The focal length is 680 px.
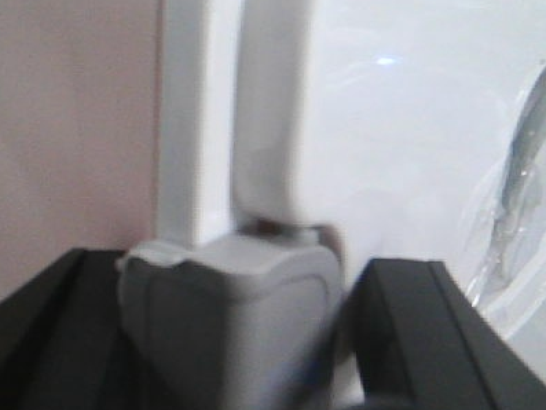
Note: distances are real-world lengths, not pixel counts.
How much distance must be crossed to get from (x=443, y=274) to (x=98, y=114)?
58 mm

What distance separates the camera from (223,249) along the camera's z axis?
0.306 feet

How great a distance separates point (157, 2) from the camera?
0.086 m

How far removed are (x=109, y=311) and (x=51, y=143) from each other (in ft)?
0.104

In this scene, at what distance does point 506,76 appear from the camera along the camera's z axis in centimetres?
16.2

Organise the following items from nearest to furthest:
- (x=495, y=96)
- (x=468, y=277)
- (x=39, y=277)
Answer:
(x=39, y=277), (x=495, y=96), (x=468, y=277)

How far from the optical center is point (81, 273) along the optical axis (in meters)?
0.101

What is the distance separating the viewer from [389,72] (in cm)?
11.5

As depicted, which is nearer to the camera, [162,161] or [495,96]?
[162,161]

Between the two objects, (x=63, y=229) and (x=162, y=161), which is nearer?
(x=162, y=161)

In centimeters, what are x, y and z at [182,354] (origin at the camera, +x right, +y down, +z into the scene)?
(-1.2, 2.0, 9.4)

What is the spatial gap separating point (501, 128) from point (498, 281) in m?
0.065

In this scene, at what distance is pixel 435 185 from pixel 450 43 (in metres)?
0.031

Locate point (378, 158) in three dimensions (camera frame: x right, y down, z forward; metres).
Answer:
(0.018, -0.008, 0.119)

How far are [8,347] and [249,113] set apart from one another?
42 millimetres

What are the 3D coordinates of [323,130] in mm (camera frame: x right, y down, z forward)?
(8, -11, 100)

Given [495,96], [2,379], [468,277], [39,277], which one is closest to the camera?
[2,379]

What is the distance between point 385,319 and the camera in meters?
0.096

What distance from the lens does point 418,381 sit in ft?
0.272

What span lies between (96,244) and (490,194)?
11.2cm

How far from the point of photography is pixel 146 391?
10.0cm

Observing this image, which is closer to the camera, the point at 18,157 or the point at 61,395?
the point at 61,395

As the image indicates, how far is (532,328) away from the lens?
316 millimetres
